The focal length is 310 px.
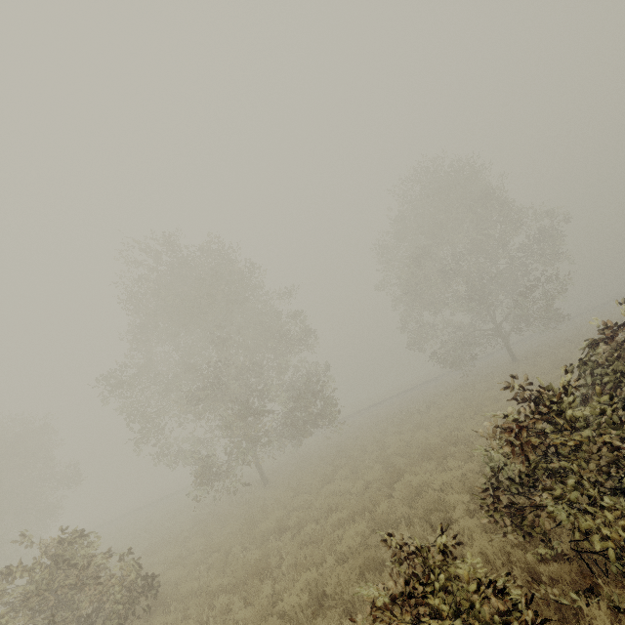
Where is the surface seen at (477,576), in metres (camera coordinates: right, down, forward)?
(1.75, 2.80, 3.32)

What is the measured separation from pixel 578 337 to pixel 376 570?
28.5 meters

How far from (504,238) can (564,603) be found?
24.4 meters

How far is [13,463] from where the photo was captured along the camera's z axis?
2372 centimetres

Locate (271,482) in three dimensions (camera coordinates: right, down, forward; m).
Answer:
(-2.58, 10.86, 19.92)

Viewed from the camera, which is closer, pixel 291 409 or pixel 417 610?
pixel 417 610

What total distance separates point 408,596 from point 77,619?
35.0 ft

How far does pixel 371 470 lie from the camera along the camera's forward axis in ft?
46.2

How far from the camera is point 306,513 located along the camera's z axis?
11781 mm

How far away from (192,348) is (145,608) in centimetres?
1554

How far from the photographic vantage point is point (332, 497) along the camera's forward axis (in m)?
11.4

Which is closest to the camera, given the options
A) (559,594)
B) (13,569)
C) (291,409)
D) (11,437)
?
(559,594)

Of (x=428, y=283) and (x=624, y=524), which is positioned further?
(x=428, y=283)

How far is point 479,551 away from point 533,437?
2.75 meters

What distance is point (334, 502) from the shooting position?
1118 centimetres

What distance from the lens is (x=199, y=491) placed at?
15859mm

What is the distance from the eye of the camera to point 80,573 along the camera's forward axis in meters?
7.99

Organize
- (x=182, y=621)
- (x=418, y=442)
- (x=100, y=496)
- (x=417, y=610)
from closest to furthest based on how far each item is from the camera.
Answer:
(x=417, y=610), (x=182, y=621), (x=418, y=442), (x=100, y=496)

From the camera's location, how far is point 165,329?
68.2 feet

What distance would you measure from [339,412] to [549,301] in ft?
55.8

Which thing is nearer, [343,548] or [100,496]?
[343,548]
